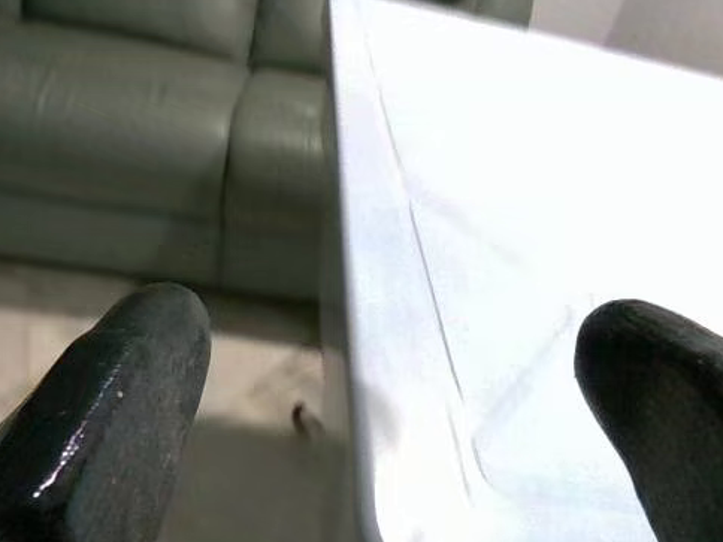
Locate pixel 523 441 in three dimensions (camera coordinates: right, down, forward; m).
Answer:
(0.050, 0.053, 0.188)

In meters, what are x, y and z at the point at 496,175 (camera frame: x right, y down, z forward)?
(0.084, -0.058, 0.375)

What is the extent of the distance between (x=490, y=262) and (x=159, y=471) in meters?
0.218

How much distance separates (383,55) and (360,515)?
18.57 inches

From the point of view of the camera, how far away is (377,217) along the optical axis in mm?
284

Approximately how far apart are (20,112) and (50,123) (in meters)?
0.048

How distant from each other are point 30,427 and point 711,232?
1.369 feet

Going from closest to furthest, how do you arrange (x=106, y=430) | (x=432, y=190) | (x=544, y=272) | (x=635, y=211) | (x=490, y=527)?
1. (x=106, y=430)
2. (x=490, y=527)
3. (x=544, y=272)
4. (x=432, y=190)
5. (x=635, y=211)

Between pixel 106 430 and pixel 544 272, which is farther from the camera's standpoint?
pixel 544 272

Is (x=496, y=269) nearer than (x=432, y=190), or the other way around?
(x=496, y=269)

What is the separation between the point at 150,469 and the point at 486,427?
132mm

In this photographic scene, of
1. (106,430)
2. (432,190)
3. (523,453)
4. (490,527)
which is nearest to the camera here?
(106,430)

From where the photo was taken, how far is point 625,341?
0.092 metres

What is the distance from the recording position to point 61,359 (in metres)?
0.072

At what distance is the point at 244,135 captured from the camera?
41.95 inches

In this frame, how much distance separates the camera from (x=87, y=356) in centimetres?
7.2

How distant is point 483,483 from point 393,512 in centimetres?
3.2

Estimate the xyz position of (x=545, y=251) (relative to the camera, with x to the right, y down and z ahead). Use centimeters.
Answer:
(9.2, -0.9, 30.2)

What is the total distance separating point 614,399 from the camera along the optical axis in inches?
3.69

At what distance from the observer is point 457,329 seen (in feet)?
0.746

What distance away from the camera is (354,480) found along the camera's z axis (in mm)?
164

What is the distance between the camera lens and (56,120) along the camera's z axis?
0.986 meters

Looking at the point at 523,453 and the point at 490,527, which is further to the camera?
the point at 523,453
